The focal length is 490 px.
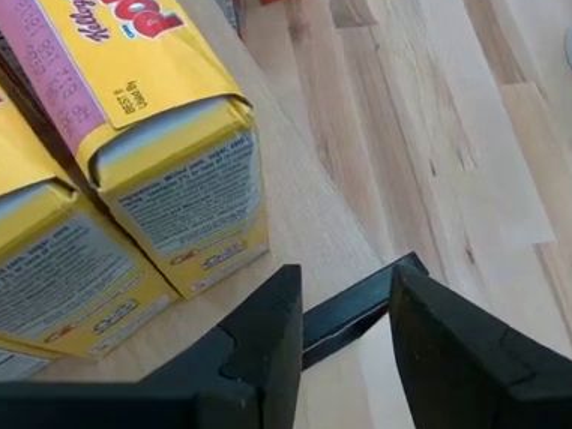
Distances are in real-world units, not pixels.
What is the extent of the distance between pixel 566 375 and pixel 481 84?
42.8cm

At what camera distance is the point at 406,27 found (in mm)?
461

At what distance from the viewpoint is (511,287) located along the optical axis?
0.37 m

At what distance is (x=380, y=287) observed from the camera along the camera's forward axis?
18.2 centimetres

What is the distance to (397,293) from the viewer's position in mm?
96

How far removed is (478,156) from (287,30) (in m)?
0.21

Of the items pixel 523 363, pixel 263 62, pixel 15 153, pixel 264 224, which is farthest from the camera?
pixel 263 62

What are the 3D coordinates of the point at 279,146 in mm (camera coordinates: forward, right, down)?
(238, -3, -33)

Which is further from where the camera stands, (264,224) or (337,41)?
(337,41)

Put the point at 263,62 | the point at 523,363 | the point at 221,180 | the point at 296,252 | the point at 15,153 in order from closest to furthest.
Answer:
1. the point at 523,363
2. the point at 15,153
3. the point at 221,180
4. the point at 296,252
5. the point at 263,62

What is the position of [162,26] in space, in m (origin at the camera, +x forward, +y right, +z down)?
(0.109, -0.028, -0.042)

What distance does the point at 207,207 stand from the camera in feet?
0.44

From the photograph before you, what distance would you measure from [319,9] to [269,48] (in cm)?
6.8

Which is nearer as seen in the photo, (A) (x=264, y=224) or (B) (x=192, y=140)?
(B) (x=192, y=140)

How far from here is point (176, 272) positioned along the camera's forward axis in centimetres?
17.1

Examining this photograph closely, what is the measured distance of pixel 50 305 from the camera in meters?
0.13

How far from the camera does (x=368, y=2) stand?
0.47m

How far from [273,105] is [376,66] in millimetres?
232

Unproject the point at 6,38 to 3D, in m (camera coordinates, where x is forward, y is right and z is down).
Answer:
(0.111, -0.063, -0.040)

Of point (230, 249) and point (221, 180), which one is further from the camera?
point (230, 249)

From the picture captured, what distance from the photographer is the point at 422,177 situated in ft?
1.32

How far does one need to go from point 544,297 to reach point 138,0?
36.5 cm

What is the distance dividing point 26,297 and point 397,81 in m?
0.39
